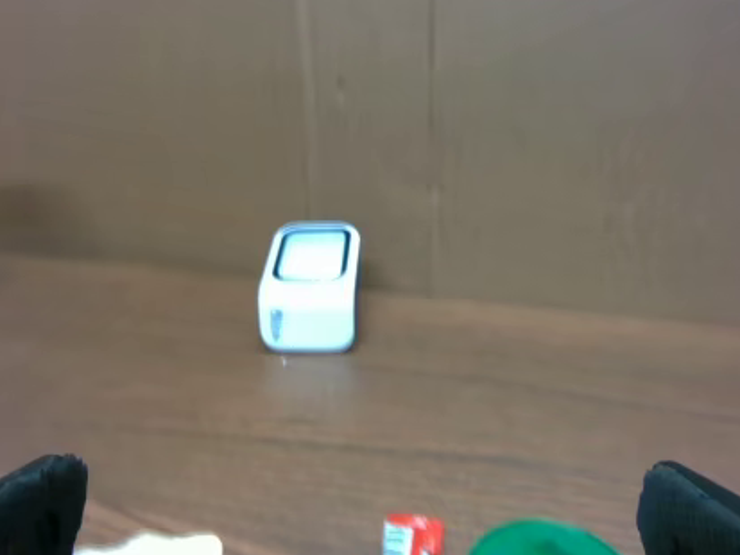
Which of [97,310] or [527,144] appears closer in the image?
[527,144]

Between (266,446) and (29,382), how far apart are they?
254 mm

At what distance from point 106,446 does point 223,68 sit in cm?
43.2

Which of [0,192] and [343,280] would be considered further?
[0,192]

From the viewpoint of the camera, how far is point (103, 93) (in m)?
0.734

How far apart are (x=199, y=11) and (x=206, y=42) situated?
32 millimetres

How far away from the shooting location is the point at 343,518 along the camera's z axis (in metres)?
0.355

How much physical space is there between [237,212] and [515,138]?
1.139ft

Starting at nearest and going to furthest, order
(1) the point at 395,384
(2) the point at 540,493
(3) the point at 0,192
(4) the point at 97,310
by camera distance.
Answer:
(2) the point at 540,493
(1) the point at 395,384
(4) the point at 97,310
(3) the point at 0,192

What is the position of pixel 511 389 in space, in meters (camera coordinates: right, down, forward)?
(0.117, 0.092, 0.480)

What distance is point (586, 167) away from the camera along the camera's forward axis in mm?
559

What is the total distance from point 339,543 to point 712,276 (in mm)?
437

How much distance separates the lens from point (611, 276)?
58.9 cm

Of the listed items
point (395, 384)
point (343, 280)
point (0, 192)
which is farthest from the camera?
point (0, 192)

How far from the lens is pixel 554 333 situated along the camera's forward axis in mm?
569

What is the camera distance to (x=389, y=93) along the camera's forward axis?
1.974 feet

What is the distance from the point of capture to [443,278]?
0.655m

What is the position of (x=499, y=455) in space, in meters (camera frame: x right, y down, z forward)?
(0.089, 0.123, 0.403)

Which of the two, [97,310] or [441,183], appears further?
[97,310]

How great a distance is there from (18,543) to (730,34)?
584 mm

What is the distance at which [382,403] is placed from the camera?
18.51 inches

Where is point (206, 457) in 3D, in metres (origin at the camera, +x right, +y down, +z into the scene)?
(-0.117, 0.129, 0.415)

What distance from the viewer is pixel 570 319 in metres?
0.597
